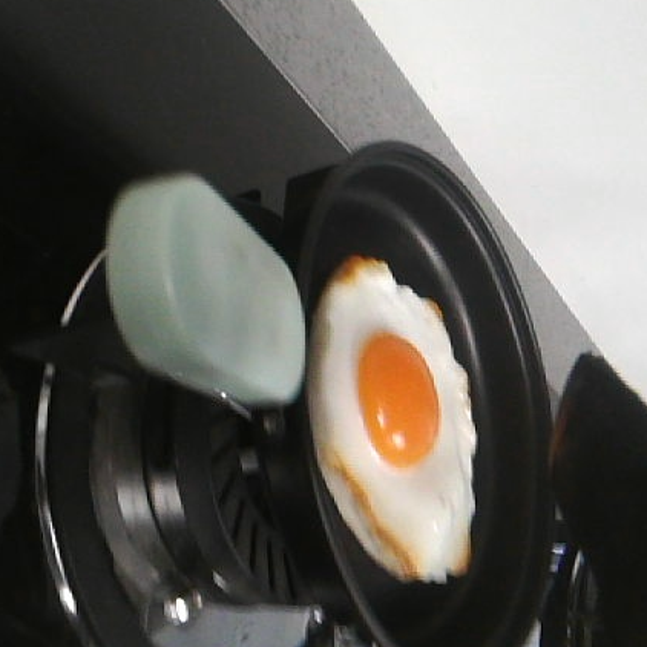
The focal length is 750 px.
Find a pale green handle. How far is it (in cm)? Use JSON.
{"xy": [203, 295], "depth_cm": 11.9}
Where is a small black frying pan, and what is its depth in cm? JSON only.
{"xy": [390, 204], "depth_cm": 27.1}
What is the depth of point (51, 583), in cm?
20.9
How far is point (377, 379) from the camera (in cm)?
23.5
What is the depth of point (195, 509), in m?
0.227
